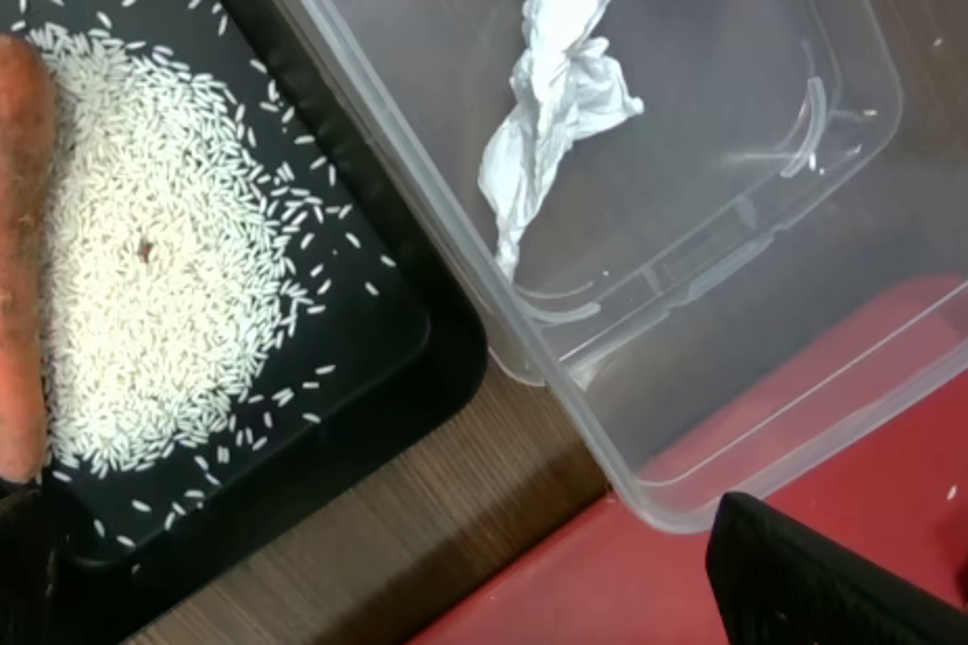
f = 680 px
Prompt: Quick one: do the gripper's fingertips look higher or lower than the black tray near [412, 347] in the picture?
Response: Lower.

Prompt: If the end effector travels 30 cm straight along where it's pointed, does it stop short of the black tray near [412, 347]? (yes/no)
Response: No.

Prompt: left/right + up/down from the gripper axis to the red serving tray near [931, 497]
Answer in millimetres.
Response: 252 mm right, 150 mm down.

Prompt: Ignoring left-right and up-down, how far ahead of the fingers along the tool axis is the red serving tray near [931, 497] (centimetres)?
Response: 16.5 cm.

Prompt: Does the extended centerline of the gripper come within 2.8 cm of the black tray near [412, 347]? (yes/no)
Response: No.

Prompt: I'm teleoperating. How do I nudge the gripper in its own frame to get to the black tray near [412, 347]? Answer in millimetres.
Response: 10 mm right, 61 mm down, 151 mm forward.

